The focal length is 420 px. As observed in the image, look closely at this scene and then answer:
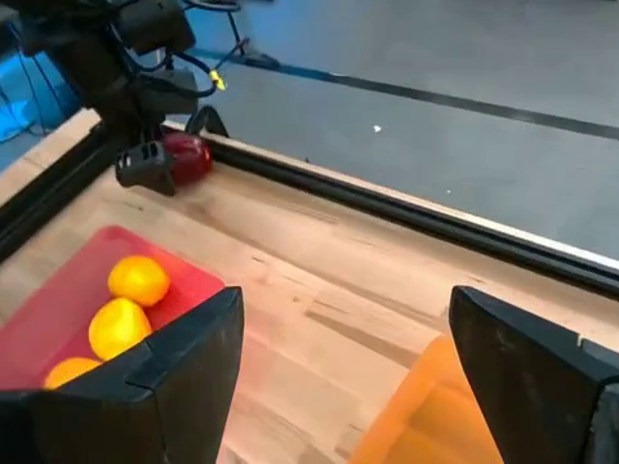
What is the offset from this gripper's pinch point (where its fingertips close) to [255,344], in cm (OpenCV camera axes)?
(-6.4, 9.1, 29.9)

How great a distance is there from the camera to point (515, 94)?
1.85 meters

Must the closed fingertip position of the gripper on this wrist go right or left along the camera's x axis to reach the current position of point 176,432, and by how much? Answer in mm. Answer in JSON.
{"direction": "left", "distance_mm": 33}

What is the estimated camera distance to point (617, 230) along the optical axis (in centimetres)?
134.4

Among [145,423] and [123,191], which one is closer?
[145,423]

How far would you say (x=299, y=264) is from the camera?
17.96 inches

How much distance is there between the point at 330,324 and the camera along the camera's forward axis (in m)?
0.41

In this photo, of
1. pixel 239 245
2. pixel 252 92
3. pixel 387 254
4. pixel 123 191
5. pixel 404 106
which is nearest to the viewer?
pixel 387 254

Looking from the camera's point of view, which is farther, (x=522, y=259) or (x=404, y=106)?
(x=404, y=106)

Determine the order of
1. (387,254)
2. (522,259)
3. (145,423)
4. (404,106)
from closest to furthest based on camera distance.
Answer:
1. (145,423)
2. (522,259)
3. (387,254)
4. (404,106)

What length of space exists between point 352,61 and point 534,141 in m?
1.07

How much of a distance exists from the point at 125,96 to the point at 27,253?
0.27 m

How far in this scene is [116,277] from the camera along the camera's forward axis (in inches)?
17.07

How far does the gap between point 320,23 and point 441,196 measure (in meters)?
1.63

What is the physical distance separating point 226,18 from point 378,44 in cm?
120.3

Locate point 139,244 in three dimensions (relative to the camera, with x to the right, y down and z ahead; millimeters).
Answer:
(-177, 13, 441)

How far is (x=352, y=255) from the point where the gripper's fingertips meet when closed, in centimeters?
34.2

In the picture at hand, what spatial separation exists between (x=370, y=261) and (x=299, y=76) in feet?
6.74

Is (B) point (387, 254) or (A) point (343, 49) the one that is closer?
(B) point (387, 254)

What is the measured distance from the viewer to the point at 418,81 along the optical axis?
205.4 centimetres

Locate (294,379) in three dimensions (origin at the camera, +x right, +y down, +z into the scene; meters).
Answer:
(-0.013, 0.134, 0.380)

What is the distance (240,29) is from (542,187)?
2.20m

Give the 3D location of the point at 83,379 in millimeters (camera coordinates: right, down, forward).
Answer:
(-34, 22, 62)

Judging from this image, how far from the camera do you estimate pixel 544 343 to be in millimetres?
72

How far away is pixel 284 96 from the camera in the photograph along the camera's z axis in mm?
2203

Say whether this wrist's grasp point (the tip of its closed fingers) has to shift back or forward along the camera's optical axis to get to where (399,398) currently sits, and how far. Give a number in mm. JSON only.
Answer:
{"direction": "forward", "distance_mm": 236}

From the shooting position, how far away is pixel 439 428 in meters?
0.33
